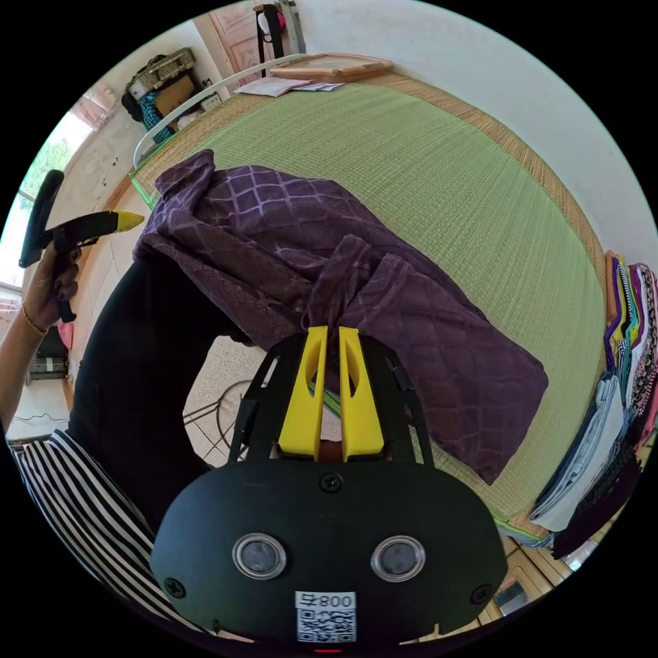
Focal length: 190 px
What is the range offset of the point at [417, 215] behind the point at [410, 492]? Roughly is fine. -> The distance from the camera to the point at [417, 215] minus the distance to the point at [410, 492] comes out to 197 mm.
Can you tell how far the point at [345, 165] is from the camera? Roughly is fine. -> The camera depth at the point at [345, 165] is 249 mm.
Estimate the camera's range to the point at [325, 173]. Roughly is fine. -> In camera coordinates, the point at [325, 173] has a depth of 250 mm.
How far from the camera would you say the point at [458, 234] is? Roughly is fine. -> From the look of it, the point at [458, 234] is 232 mm from the camera.
